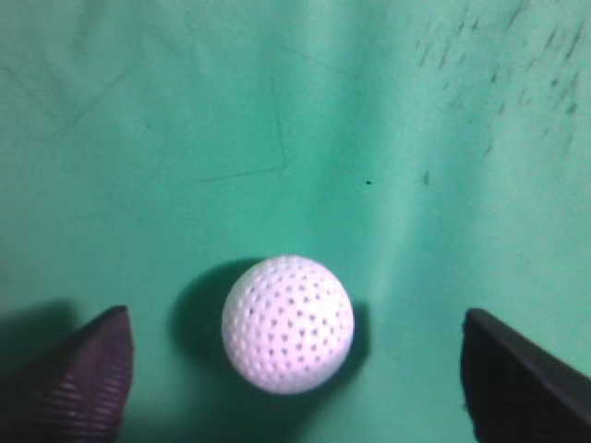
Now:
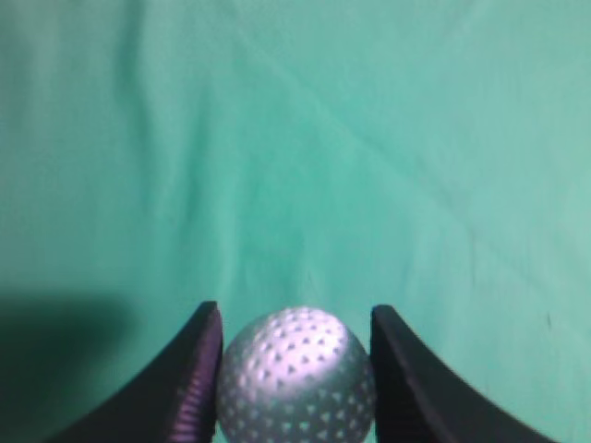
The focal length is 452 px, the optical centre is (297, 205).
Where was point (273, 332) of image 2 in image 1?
moved
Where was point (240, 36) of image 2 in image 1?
out of view
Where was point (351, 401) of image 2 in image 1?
moved
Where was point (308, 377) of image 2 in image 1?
moved
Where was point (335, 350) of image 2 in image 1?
moved
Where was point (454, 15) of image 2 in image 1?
out of view
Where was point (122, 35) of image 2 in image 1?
out of view
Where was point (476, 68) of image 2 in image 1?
out of view
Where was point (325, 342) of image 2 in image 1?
moved
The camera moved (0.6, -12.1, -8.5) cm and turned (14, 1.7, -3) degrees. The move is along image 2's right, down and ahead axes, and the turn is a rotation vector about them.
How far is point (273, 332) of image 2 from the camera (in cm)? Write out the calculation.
Match in image 1: it moved, so can't triangulate
Estimated depth: about 10.2 cm
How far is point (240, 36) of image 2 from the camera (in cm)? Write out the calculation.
Match in image 1: out of view, so can't triangulate
Estimated depth: about 26.6 cm
